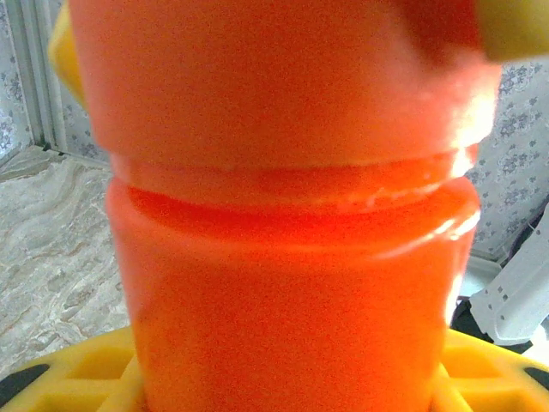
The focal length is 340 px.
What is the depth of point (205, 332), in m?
0.05
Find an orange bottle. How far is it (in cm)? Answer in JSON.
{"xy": [290, 141], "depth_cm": 4.3}
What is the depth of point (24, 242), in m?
0.47
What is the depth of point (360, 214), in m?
0.05
